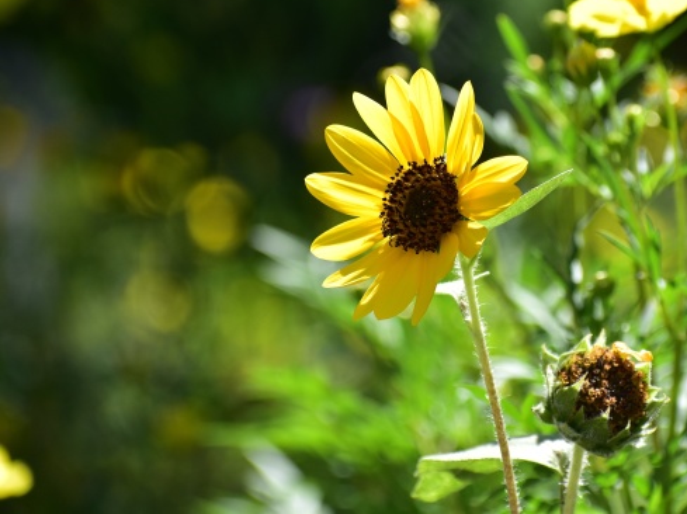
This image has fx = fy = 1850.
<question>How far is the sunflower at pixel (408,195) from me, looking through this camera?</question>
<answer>54.5 cm</answer>
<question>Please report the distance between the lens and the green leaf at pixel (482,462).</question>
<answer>52.3 cm</answer>
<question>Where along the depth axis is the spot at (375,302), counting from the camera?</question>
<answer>53.7 cm</answer>
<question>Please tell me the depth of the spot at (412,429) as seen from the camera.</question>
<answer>74.2 cm</answer>
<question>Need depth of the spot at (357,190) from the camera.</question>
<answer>55.6 cm</answer>
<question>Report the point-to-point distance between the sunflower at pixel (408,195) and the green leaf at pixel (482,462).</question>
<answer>8.2 cm</answer>
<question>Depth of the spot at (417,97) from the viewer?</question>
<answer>53.1 cm</answer>
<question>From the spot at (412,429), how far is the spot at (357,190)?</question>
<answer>20.9 cm</answer>
